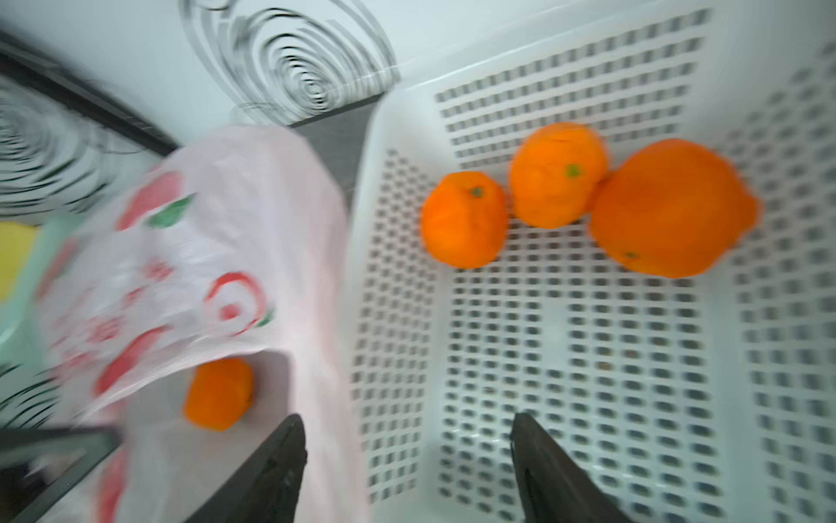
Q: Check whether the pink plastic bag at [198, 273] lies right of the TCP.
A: no
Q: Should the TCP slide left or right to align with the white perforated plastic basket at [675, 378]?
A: right
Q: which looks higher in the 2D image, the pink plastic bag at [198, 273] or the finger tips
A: the pink plastic bag at [198, 273]
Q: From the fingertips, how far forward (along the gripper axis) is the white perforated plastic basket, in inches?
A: 3.1 in
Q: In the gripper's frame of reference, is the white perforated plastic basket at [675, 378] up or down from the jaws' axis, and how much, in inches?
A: down 2.5 in
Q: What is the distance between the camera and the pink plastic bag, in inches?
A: 8.4 in
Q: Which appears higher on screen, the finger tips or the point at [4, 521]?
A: the finger tips
